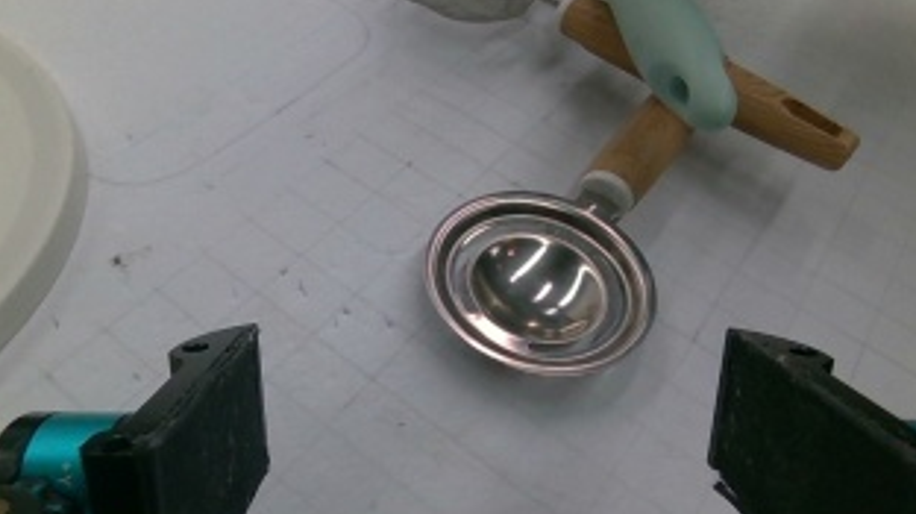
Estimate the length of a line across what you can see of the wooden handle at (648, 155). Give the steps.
Real span ≈ 2.1 cm
Endpoints: (620, 131), (665, 169)
Span in pixels = √((665 - 620)² + (169 - 131)²) = 59 px
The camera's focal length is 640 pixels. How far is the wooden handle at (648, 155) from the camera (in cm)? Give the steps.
Distance = focal length · real span / span in pixels = 640 · 2.1 / 59 = 22.8 cm
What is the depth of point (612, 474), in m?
0.18
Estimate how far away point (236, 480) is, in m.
0.09
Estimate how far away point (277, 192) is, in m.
0.22
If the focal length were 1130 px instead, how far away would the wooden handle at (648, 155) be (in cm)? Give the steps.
Distance = focal length · real span / span in pixels = 1130 · 2.1 / 59 = 40.2 cm
